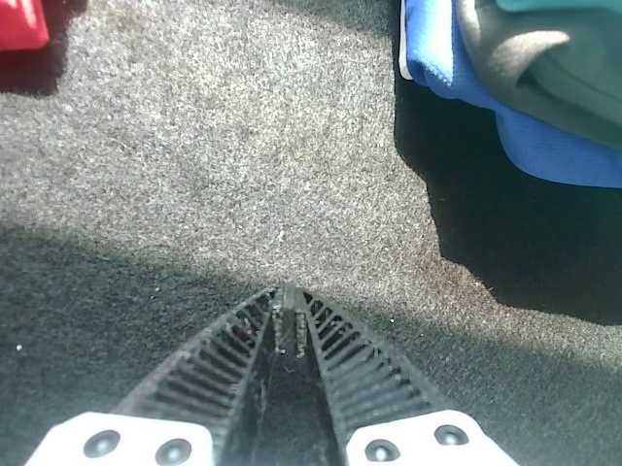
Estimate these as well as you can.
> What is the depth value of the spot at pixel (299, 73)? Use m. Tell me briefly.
About 0.161 meters from the camera.
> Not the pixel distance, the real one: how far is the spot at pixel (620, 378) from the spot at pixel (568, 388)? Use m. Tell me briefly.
approx 0.026 meters
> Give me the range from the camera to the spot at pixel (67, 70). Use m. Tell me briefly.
It's 0.143 meters away.
